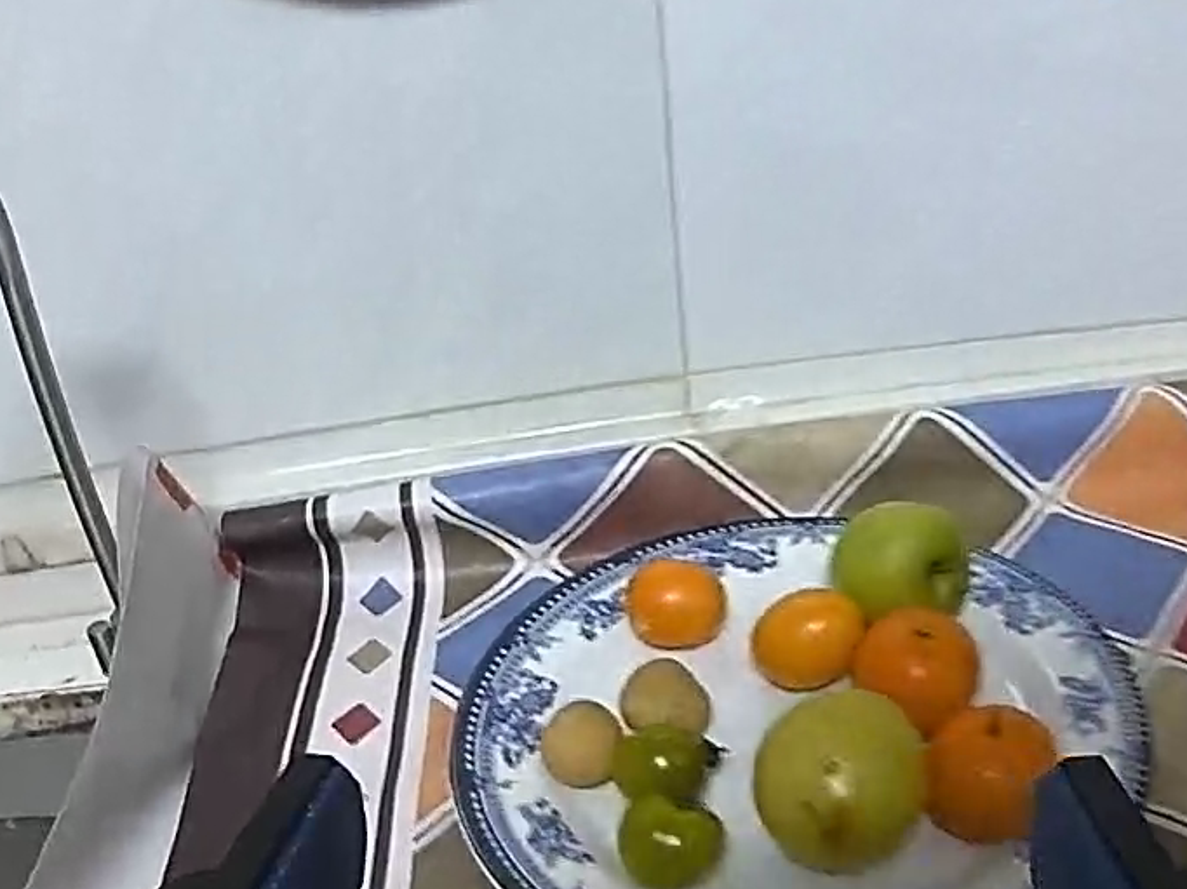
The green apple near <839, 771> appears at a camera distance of 0.27 metres.
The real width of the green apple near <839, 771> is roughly 0.05 metres.
